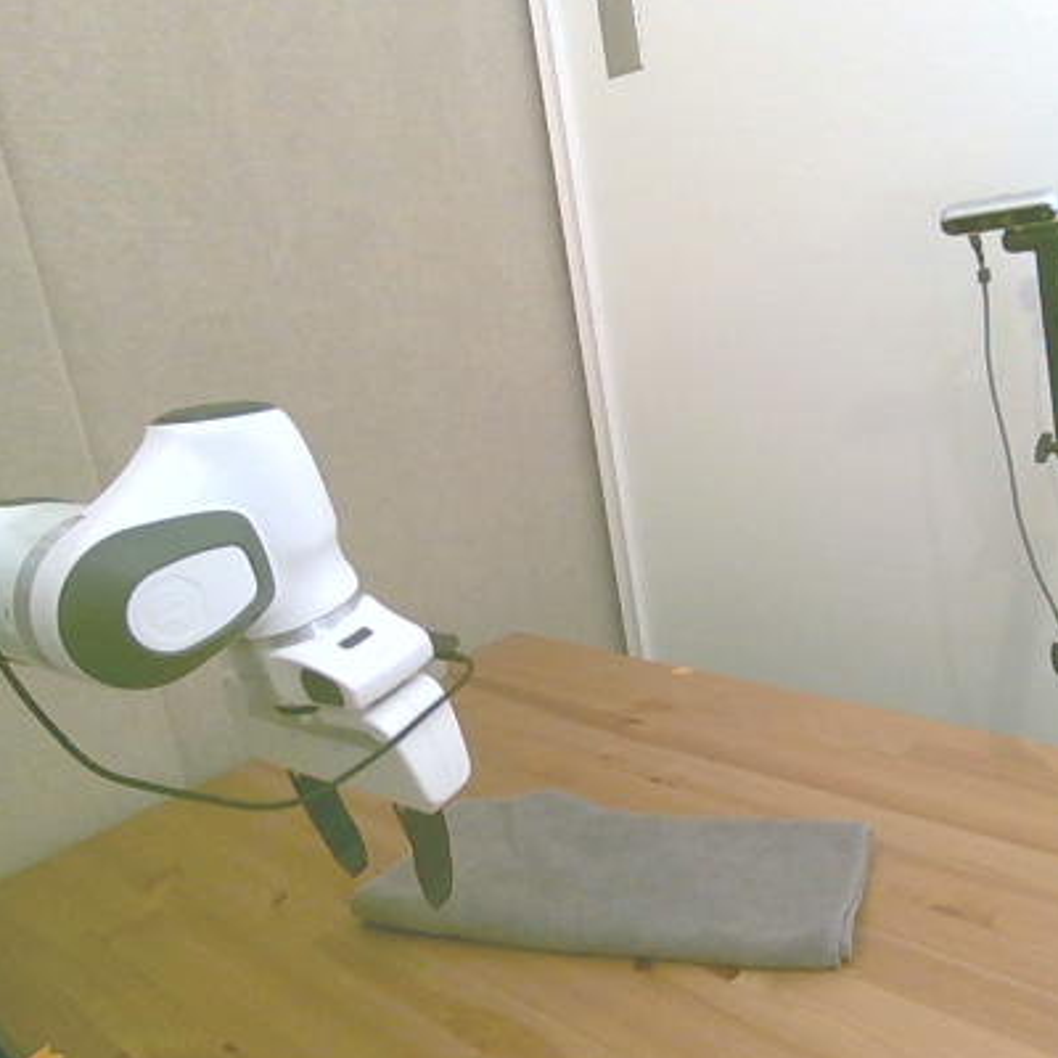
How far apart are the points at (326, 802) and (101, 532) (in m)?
0.275
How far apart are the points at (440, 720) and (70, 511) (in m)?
0.232
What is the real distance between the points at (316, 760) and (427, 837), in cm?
8.8
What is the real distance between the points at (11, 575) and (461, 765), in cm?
26.2
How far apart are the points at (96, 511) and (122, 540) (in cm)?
3.8
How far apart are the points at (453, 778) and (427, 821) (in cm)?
5.8
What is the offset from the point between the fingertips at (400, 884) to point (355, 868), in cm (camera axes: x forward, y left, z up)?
1.8, 3.7, 0.5
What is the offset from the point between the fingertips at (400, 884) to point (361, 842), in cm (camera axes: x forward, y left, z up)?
2.1, 3.4, 2.3
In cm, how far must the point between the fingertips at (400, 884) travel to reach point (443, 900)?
4.8
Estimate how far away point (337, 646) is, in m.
0.615
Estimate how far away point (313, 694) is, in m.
0.608
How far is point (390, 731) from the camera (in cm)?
59.8
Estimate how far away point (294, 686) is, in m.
0.612
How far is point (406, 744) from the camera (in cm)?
60.2
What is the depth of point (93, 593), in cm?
51.0
